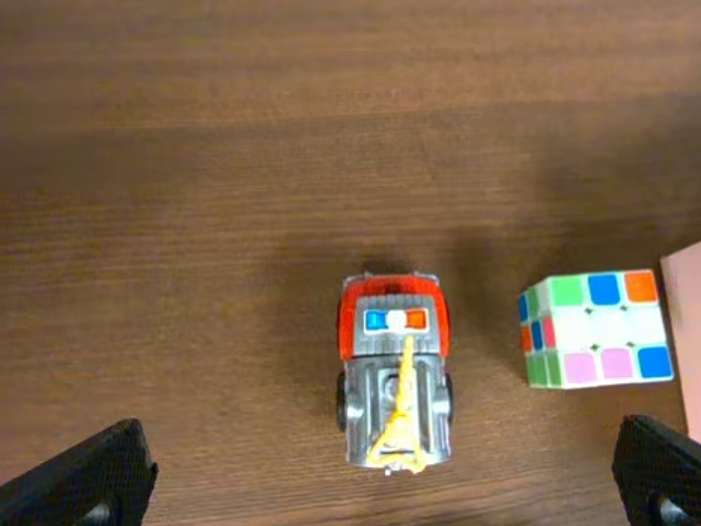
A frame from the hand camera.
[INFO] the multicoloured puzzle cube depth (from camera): 0.244m
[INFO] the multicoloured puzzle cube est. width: 0.074m
